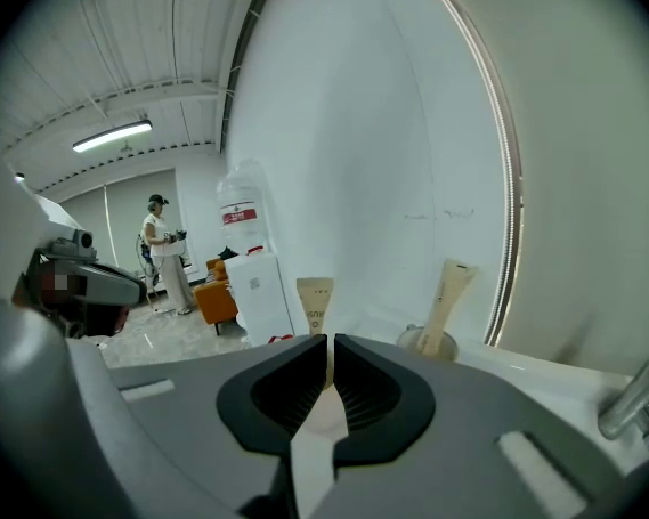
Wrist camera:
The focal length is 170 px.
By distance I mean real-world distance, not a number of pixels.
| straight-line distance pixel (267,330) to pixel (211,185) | 3338 millimeters. |
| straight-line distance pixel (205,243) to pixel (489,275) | 3970 millimeters. |
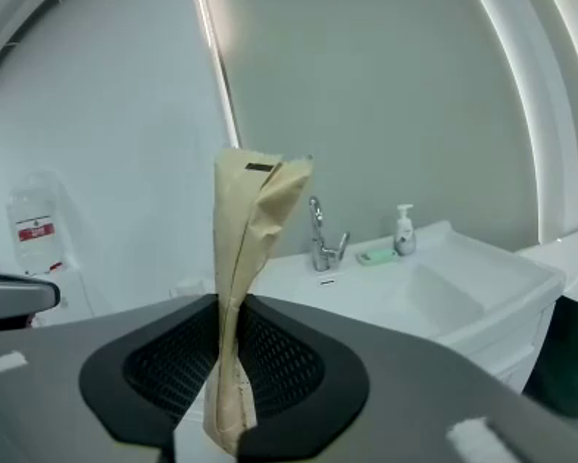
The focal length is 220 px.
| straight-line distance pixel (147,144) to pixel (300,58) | 759 millimeters. |
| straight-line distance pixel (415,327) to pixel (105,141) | 1309 millimeters. |
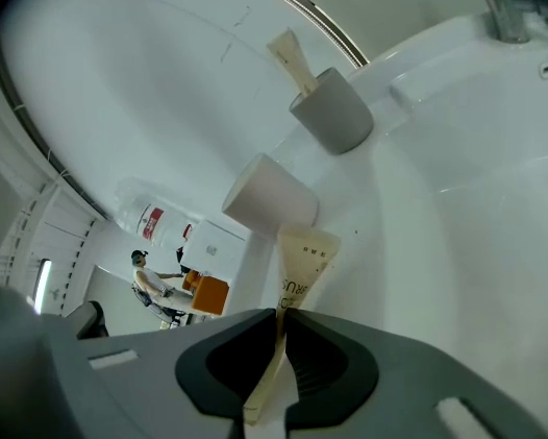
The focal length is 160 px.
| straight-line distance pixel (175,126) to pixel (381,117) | 499 millimeters. |
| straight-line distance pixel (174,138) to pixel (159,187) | 447 millimeters. |
